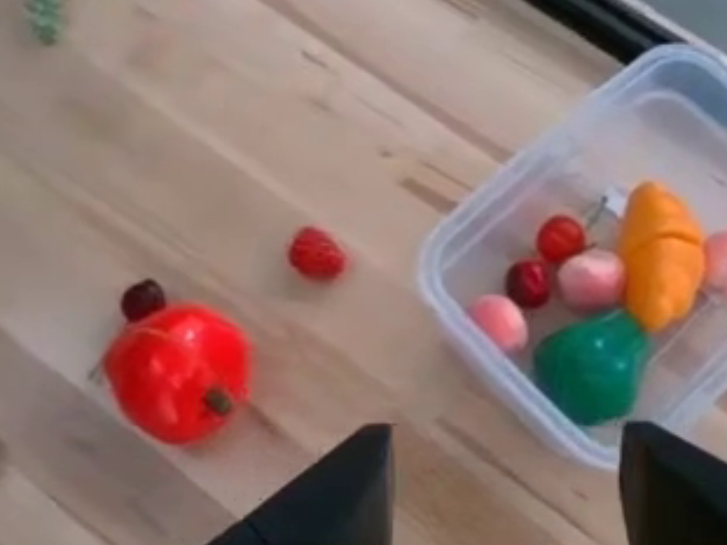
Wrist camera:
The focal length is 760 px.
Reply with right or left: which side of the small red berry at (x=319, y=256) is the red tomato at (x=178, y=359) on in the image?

left

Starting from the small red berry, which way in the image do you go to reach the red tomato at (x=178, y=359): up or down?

down

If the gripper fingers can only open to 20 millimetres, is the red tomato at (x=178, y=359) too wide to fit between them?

yes

